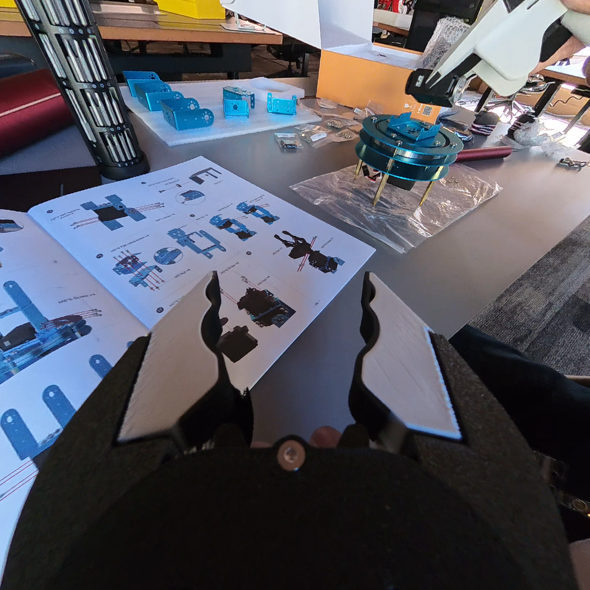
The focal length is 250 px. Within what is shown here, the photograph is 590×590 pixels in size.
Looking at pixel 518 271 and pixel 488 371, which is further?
pixel 488 371

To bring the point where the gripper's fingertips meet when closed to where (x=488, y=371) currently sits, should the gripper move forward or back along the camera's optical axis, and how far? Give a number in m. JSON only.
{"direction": "forward", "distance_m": 0.202}

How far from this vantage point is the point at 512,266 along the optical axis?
279mm

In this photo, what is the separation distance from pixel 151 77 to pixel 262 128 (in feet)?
0.902

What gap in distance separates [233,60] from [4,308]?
145.4cm

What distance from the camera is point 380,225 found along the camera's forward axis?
297mm

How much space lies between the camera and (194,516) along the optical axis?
0.043 m

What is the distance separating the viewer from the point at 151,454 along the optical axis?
0.181 feet

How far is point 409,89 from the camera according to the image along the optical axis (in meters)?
0.256

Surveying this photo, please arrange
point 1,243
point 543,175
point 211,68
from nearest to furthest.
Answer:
1. point 1,243
2. point 543,175
3. point 211,68

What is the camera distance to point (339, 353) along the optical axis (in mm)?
189

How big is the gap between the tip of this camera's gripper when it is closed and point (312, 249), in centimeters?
11.4

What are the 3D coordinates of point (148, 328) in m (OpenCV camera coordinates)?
(-0.107, 0.025, 0.181)

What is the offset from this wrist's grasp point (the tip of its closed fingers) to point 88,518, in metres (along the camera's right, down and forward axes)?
(-0.038, 0.056, -0.107)

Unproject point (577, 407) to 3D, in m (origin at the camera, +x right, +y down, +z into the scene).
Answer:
(0.330, 0.131, 0.289)

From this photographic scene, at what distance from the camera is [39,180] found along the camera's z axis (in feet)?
0.916

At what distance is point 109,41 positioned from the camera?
946mm

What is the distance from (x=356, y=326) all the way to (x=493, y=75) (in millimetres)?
285

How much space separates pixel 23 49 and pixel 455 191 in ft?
4.427

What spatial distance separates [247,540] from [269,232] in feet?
0.829

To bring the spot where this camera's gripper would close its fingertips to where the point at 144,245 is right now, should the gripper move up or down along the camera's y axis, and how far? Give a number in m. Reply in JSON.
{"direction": "up", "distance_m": 0.032}

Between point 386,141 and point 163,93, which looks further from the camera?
point 163,93

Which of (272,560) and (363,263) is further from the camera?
(363,263)

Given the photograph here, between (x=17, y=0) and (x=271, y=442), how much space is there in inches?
14.97

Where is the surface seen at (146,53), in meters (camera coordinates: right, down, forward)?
(-0.589, -0.955, 0.979)

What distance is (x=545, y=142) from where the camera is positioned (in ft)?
1.737

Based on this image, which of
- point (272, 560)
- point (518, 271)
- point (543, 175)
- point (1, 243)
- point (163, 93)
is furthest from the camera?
point (543, 175)
